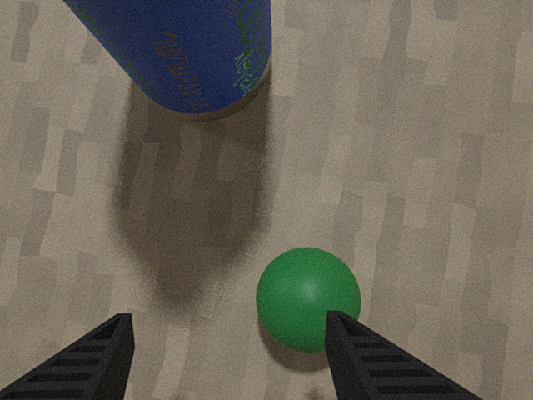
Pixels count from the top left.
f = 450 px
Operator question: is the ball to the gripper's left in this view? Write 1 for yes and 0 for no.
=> 0
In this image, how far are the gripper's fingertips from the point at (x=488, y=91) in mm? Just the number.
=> 169
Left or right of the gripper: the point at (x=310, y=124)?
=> right
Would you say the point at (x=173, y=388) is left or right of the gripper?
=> left
